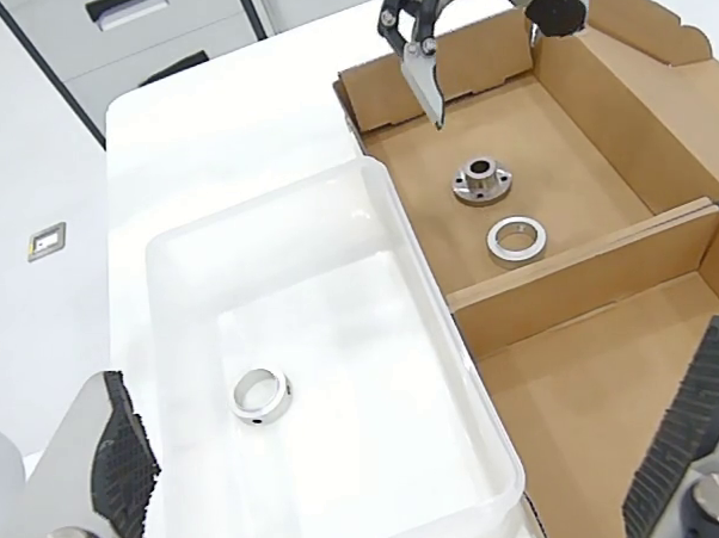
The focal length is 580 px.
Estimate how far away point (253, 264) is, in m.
0.502
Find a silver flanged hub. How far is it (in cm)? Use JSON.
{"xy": [479, 184], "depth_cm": 52.6}
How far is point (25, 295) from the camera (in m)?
1.554
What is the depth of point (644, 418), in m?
0.397
